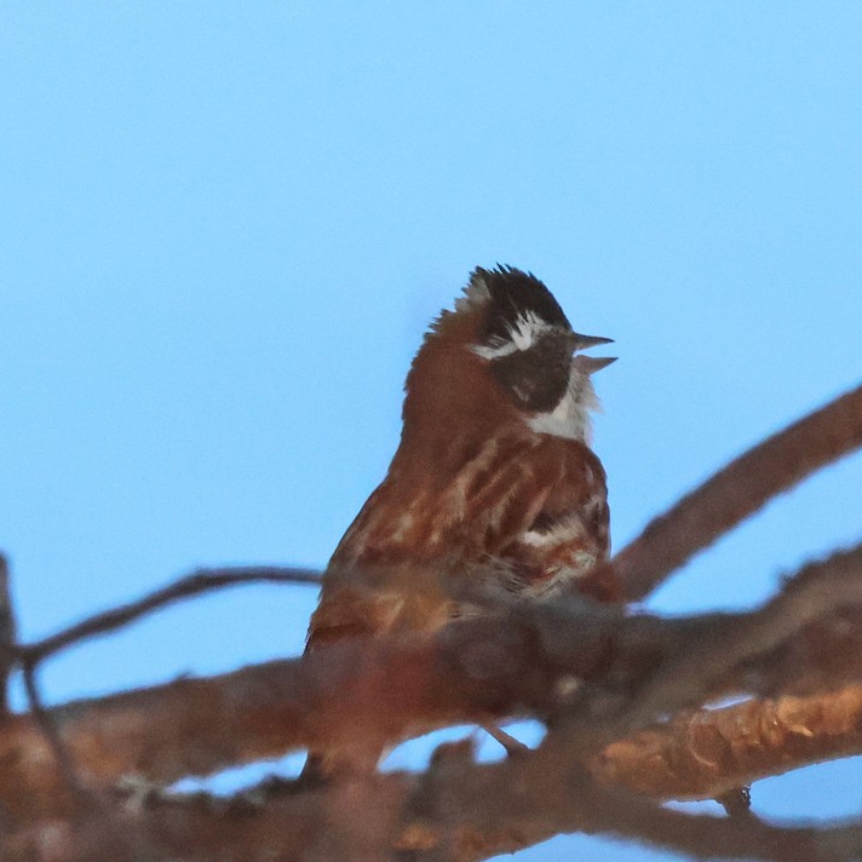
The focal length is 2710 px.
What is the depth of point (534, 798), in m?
0.31
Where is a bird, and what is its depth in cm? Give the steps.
Location: (480, 478)
Endpoints: (335, 775), (557, 304)
Size in pixels = √((557 − 335)² + (775 − 304)²) = 521 px
Actual size ≈ 9.3 cm
Distance = focal length × actual size / size in pixels = 2710 × 9.3 / 521 = 48.4 cm
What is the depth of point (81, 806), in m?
0.30
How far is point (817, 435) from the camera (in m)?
0.35
